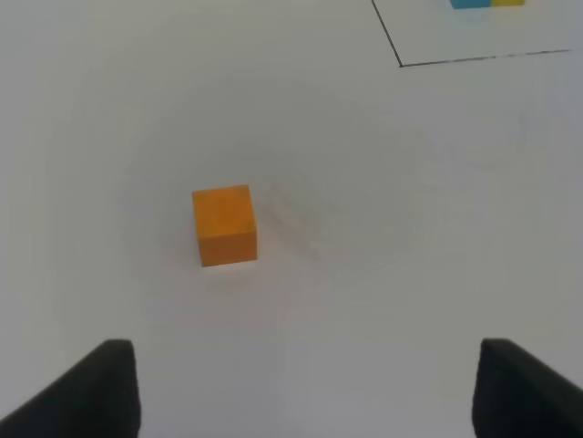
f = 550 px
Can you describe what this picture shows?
An orange block sits on a pale, smooth surface between two dark gripper tips at the bottom corners, with thin black lines and a partly visible blue and yellow object at the top right.
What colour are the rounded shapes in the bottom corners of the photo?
Black
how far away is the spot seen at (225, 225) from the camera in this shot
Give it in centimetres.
36.0
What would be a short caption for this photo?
Orange block on a pale surface
